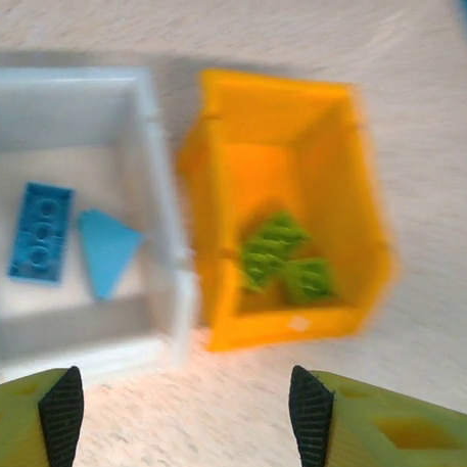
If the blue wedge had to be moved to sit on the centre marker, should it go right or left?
right
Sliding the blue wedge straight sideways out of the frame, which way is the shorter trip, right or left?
left
